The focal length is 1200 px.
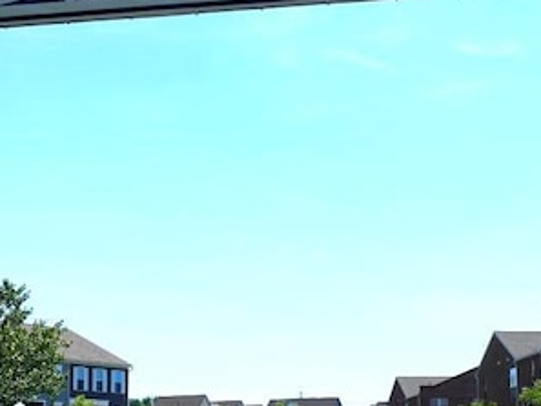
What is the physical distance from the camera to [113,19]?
14.4 metres

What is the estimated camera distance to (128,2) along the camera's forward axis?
14.2 m

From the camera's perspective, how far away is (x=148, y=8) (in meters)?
14.2

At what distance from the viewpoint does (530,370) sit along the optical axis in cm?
7889

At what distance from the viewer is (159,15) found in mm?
14190

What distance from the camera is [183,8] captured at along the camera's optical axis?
1403 centimetres

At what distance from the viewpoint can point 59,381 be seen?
3684cm

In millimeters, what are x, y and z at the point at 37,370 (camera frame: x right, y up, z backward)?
(-6808, -4893, -34894)

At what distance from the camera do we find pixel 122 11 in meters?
14.3

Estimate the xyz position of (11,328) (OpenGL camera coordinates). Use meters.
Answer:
(-7.44, -3.62, -34.42)

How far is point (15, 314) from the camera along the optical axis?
3469cm
